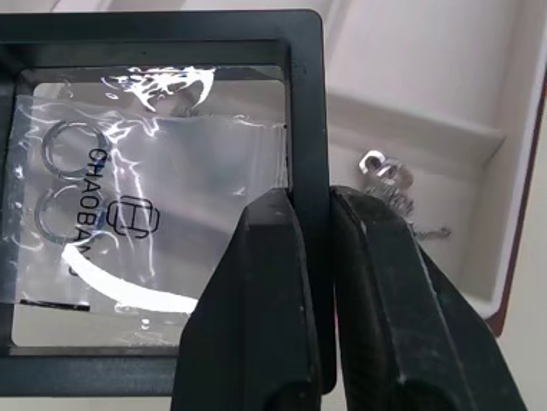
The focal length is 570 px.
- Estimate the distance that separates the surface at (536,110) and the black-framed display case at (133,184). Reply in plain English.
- About 140 millimetres, straight-line.
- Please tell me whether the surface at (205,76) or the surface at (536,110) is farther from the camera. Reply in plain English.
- The surface at (536,110), it's more distant.
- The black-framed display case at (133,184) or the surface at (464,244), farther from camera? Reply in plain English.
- The surface at (464,244) is more distant.
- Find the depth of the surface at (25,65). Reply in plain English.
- It's 108 millimetres away.
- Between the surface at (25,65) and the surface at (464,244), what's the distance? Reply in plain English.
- Best guess: 173 millimetres.
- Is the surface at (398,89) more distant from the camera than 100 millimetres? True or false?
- True
